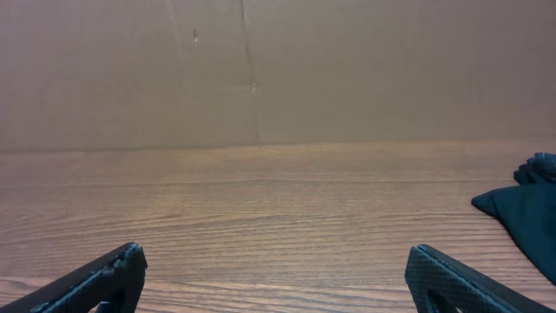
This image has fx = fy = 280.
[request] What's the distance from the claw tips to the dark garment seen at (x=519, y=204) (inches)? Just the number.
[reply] 16
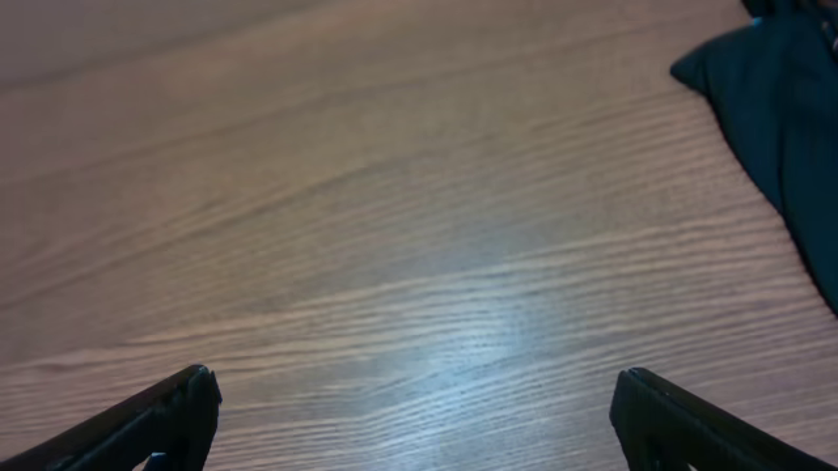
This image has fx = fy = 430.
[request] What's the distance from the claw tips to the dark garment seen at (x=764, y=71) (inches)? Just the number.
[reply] 16
